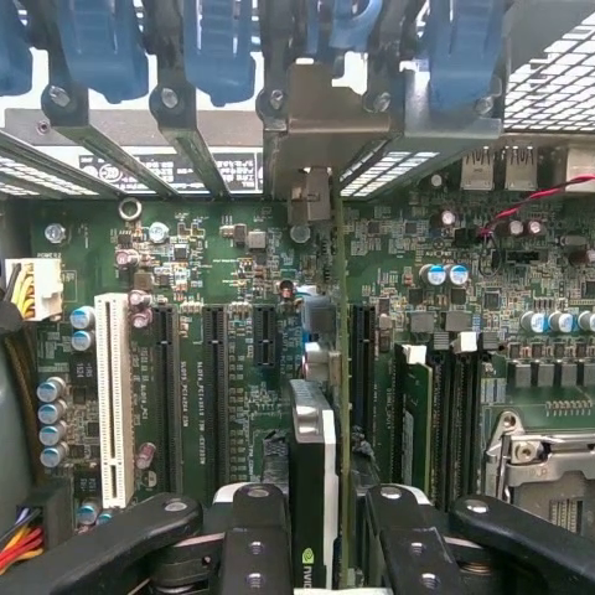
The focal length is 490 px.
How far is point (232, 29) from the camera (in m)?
0.079
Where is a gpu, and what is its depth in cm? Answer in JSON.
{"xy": [315, 459], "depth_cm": 12.2}
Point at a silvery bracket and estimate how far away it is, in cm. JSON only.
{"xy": [325, 136], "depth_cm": 9.9}
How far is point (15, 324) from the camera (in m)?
0.160
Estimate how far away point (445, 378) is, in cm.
20.9
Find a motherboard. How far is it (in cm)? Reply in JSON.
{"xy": [217, 285], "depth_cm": 20.4}
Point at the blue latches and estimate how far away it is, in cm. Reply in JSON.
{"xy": [212, 50], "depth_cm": 8.0}
